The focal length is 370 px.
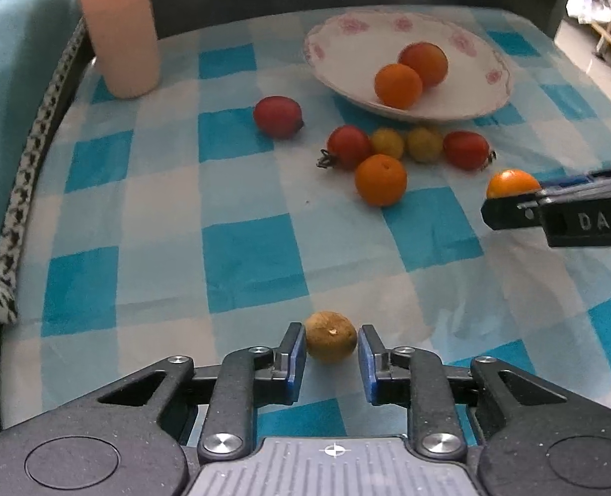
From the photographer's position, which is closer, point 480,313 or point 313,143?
point 480,313

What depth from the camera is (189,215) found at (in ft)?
0.753

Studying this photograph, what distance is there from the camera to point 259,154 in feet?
0.846

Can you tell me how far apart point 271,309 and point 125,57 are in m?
0.250

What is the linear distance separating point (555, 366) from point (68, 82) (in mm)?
473

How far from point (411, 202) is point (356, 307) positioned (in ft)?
0.271

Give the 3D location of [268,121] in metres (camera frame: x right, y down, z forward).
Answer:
(-0.027, -0.089, 0.252)

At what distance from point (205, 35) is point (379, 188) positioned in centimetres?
29.3

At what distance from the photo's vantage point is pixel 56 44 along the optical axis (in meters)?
0.260

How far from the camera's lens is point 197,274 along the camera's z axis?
0.682 feet

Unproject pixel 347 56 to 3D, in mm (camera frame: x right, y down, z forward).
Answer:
(36, -175, 307)

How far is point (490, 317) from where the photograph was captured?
7.53 inches

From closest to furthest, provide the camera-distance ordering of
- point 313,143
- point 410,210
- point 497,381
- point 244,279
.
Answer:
1. point 497,381
2. point 244,279
3. point 410,210
4. point 313,143

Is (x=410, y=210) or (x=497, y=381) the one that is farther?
(x=410, y=210)

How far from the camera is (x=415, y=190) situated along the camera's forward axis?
239 mm

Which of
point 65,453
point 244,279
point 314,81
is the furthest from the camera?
point 314,81

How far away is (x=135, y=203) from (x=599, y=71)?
1464mm

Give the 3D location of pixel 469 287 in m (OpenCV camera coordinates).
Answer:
(0.095, 0.023, 0.201)

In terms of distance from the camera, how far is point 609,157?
0.840 ft

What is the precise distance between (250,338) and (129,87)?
0.833 feet

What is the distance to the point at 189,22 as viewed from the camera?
35.2 cm

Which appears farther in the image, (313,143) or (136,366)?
(313,143)

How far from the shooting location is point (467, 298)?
198mm
